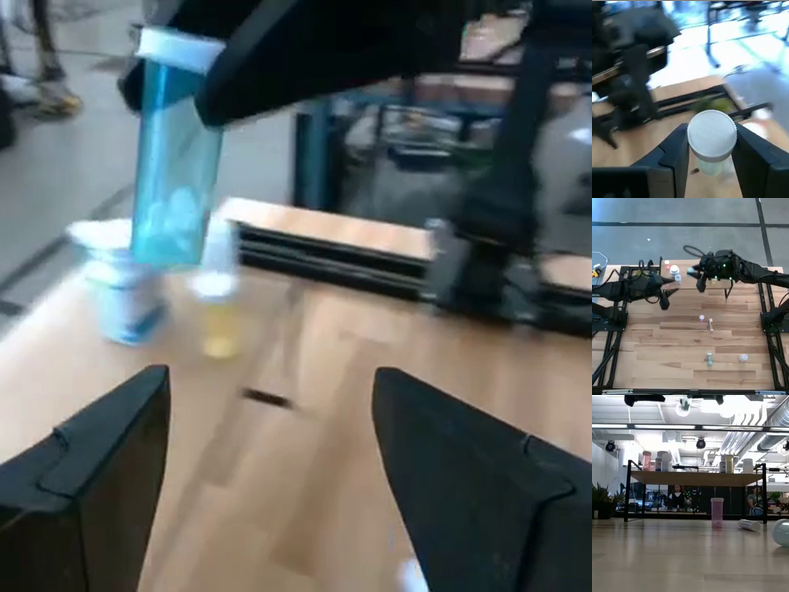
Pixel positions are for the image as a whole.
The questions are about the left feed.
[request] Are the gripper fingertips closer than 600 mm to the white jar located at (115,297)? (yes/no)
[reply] Yes
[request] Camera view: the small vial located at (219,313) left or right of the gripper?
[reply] Left
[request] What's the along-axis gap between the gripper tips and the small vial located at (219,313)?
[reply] About 242 mm
